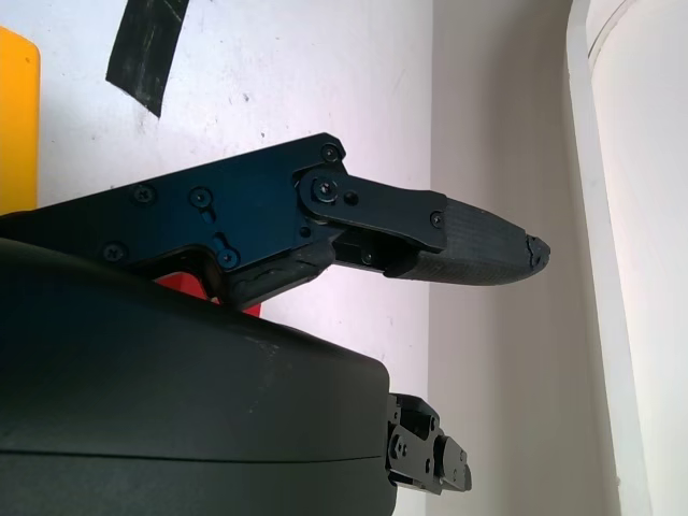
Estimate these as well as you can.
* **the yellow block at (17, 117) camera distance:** 9.9 centimeters
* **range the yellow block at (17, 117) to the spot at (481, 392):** 73.0 centimeters
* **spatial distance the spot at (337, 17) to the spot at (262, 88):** 19.4 centimeters
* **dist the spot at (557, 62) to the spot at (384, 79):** 62.3 centimeters
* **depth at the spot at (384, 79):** 57.0 centimeters
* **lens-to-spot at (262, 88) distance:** 29.1 centimeters
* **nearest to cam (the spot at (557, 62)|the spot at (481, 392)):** the spot at (481, 392)
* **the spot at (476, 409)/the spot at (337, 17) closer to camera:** the spot at (337, 17)
